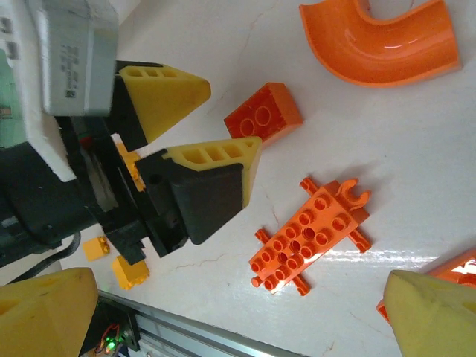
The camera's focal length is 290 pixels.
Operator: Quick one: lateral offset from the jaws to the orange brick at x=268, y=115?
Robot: 1.9 centimetres to the right.
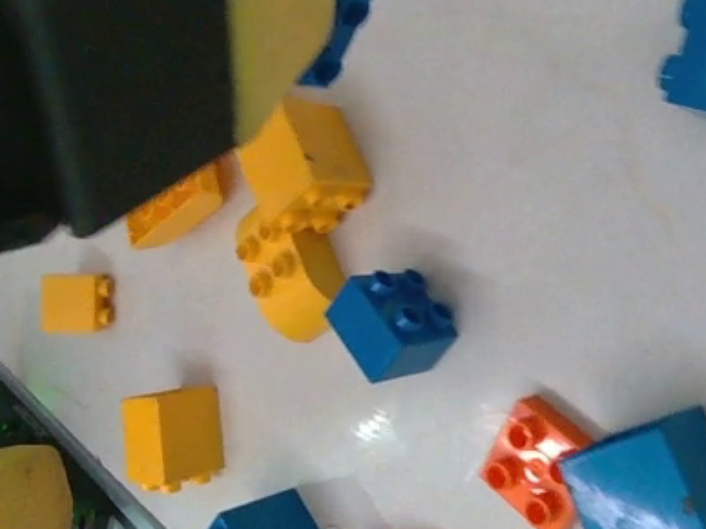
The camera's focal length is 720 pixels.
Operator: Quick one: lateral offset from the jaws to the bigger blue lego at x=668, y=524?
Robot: 6.0 centimetres to the right.
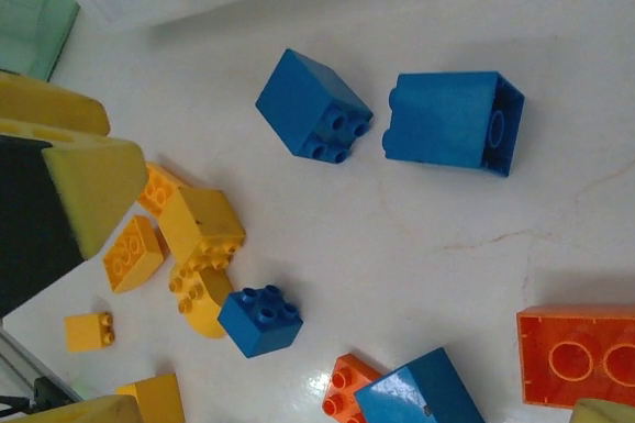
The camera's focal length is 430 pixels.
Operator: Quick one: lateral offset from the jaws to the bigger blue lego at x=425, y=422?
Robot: 2.7 centimetres to the right.
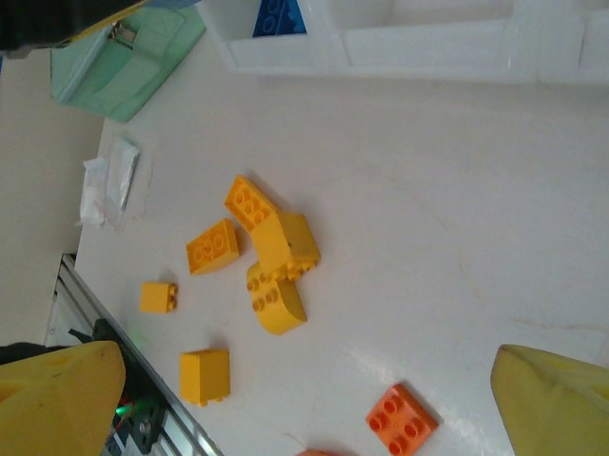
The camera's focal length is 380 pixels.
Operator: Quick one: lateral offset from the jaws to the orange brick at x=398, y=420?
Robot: 5.3 centimetres to the right.
